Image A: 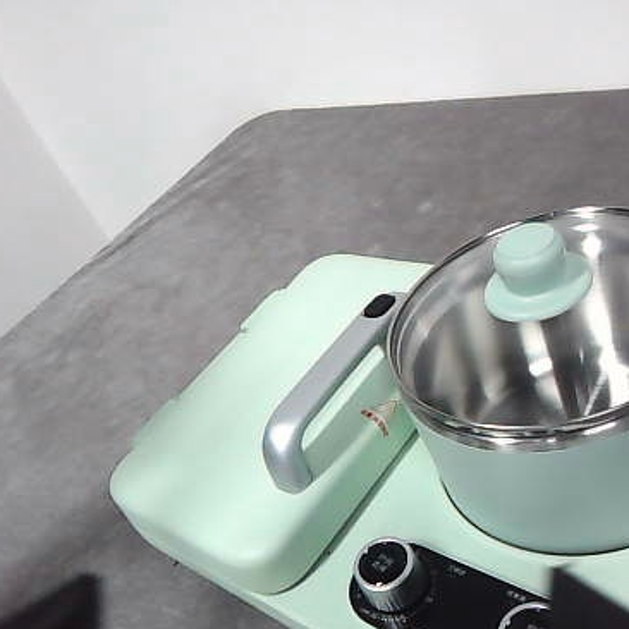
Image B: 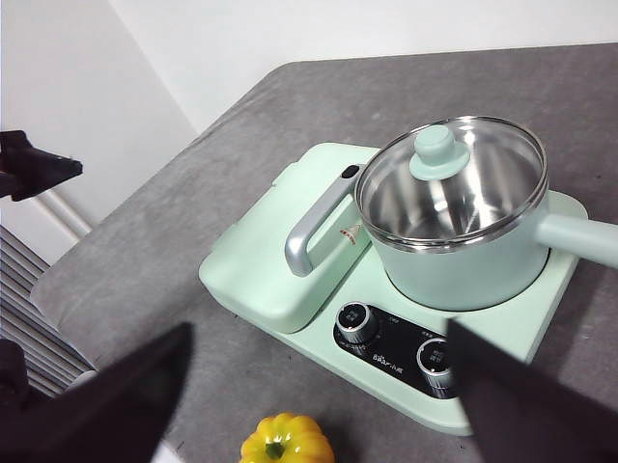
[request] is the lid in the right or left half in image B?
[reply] right
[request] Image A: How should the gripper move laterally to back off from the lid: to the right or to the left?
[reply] left
